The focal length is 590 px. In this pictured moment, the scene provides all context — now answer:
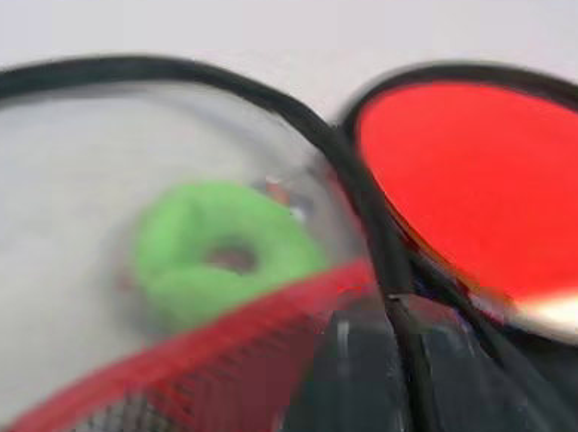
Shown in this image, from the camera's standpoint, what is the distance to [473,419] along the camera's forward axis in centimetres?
6.1

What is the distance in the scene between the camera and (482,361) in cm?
7.1

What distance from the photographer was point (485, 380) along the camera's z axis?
0.067 meters

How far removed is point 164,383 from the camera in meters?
0.131

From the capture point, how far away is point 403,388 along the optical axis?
66 mm

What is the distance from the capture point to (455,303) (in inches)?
6.68

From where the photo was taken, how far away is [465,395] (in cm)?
6.4
